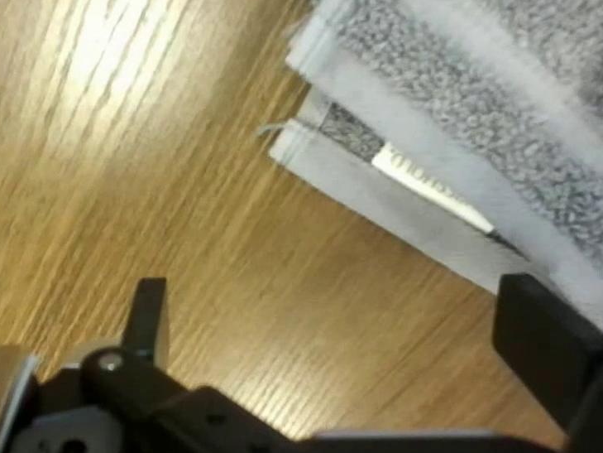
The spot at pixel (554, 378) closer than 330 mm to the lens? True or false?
True.
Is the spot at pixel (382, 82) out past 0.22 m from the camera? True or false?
False.
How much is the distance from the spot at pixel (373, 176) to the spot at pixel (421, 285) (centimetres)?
4.1 cm.
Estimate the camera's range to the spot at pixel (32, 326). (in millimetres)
232 mm.
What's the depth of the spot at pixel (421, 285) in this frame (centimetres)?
20.2 cm.
